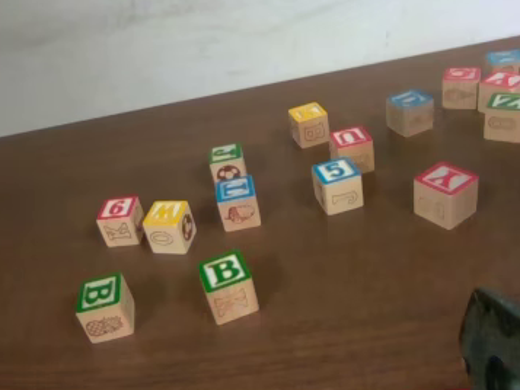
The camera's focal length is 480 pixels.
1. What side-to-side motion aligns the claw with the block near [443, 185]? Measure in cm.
right 16.7 cm
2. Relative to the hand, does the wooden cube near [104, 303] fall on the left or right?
left
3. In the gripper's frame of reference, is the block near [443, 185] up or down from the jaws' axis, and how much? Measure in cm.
down 8.6 cm
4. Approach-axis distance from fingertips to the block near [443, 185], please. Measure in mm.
~212 mm
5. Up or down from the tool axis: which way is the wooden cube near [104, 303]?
down
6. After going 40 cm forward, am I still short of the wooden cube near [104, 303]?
no
